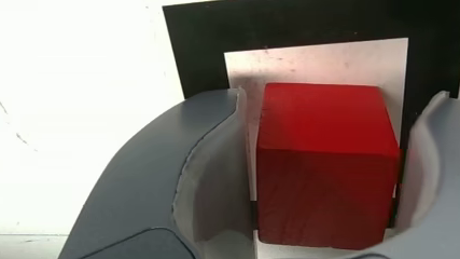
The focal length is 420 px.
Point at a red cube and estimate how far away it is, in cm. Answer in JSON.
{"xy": [326, 147], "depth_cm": 11.8}
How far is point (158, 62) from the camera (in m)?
0.15
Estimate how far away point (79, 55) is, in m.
0.15
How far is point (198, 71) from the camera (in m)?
0.15
